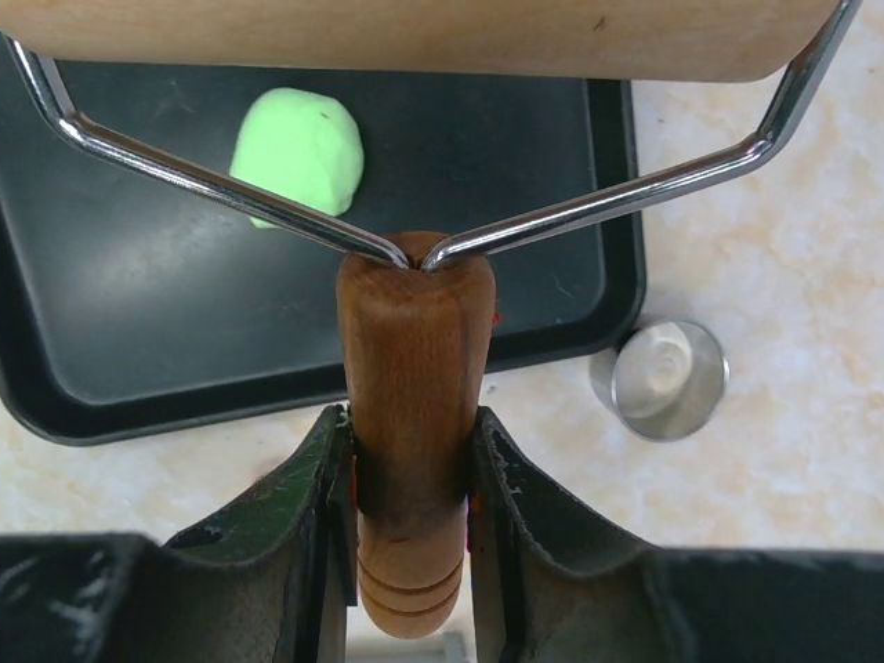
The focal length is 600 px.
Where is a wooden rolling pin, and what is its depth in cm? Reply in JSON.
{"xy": [670, 40], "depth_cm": 6.5}
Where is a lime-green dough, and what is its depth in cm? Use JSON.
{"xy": [300, 148], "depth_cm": 29.2}
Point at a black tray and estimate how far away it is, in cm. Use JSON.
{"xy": [154, 310], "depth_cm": 32.1}
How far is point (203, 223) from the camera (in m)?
0.32
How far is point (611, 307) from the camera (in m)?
0.34
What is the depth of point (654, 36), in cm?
6.5
